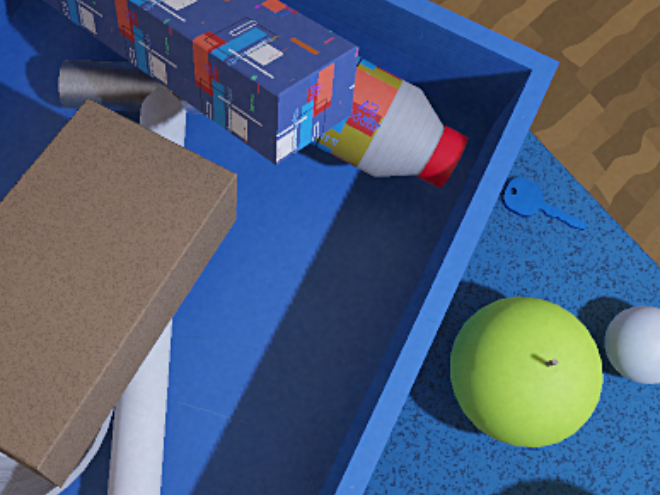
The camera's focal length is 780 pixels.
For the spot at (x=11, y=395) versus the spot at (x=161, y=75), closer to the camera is the spot at (x=11, y=395).
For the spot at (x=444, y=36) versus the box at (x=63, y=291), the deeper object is the spot at (x=444, y=36).
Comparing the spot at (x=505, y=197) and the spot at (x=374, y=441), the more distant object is the spot at (x=505, y=197).
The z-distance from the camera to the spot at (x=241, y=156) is 44 centimetres.
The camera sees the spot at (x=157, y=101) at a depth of 41 centimetres.
